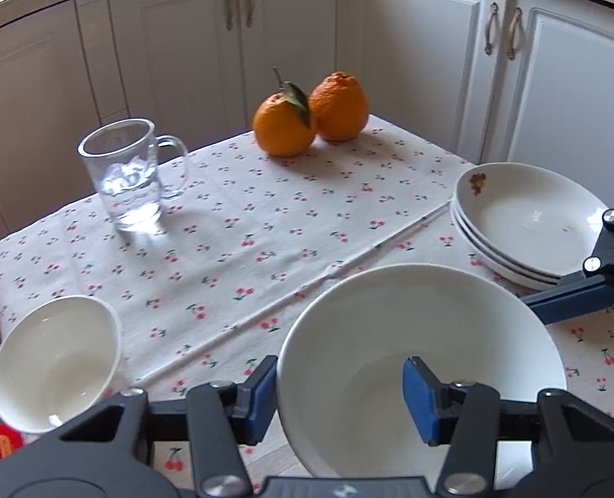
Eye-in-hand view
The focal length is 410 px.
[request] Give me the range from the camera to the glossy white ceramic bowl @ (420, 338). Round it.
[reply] 0.18 m
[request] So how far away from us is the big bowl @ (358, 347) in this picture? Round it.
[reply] 0.17 m
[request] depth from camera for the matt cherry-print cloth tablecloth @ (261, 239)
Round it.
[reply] 0.39 m
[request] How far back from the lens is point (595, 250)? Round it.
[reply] 0.14 m
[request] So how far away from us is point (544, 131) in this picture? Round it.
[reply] 0.88 m
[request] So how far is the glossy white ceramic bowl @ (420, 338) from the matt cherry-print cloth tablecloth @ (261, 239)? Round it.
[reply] 0.24 m
